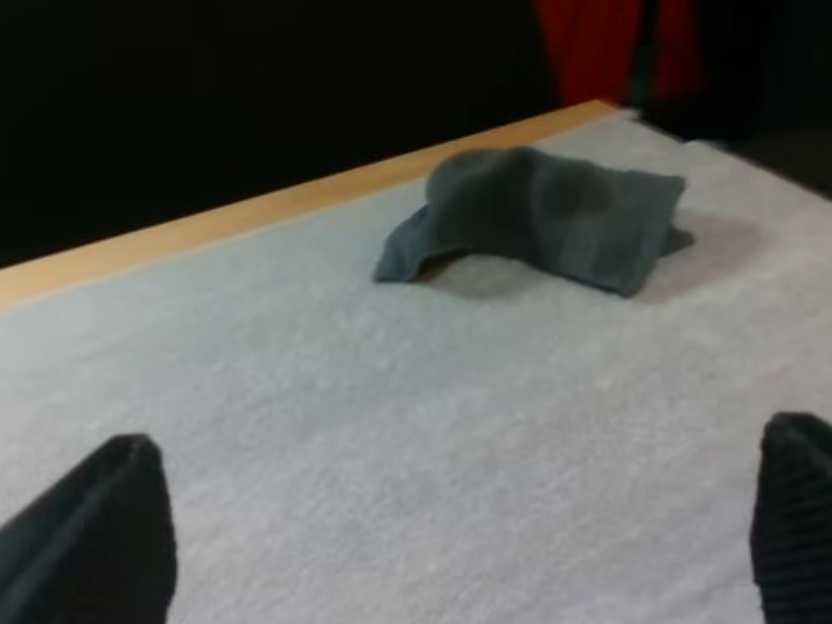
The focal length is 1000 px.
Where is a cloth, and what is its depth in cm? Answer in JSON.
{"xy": [588, 223], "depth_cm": 72.9}
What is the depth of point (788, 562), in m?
0.095
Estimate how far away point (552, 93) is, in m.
1.287
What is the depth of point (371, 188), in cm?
85.0
